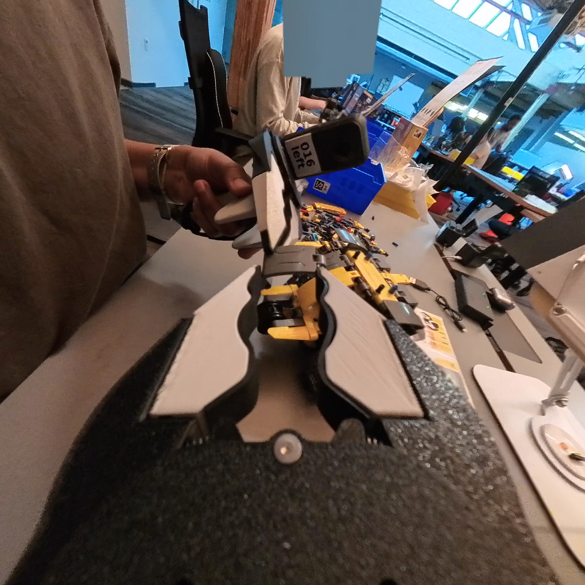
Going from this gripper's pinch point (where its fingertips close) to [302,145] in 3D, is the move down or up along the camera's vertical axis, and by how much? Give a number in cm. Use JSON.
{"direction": "up", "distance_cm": 13.6}

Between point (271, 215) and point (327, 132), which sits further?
point (327, 132)

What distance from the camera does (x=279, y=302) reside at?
250 mm

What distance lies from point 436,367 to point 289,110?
133.0cm

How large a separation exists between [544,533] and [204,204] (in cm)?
46.5

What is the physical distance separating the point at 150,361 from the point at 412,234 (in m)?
0.778

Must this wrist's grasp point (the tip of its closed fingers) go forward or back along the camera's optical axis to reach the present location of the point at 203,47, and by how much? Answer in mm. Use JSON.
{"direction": "forward", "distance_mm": 928}

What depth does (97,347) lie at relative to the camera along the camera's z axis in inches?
9.04

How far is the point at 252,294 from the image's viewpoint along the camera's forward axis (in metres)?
0.111

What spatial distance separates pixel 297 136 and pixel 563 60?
745.7 centimetres

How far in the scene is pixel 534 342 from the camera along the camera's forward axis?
50.3 cm

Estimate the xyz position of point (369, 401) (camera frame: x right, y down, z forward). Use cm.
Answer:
(2.0, 2.9, 6.5)

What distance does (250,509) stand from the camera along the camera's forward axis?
43mm

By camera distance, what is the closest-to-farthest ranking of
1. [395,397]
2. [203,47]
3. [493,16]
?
1. [395,397]
2. [203,47]
3. [493,16]

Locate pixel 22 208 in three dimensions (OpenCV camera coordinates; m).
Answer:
(-0.188, -0.058, 0.170)

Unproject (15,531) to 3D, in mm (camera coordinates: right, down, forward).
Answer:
(-163, 141, 145)

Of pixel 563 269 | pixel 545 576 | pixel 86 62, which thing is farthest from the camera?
pixel 563 269

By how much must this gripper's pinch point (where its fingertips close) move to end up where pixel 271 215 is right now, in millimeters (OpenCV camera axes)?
(-14, -38, 13)

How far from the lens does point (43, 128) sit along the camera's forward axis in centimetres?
17.0

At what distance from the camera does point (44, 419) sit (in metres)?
0.183

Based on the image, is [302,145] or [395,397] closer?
[395,397]

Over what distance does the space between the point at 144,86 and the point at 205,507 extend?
5008 mm

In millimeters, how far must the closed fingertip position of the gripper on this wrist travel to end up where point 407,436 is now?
110

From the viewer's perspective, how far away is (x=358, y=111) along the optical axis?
2.375 m

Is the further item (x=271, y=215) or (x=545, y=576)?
(x=271, y=215)

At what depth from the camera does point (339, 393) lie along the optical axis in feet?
0.226

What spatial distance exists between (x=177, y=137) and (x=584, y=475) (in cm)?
334.8
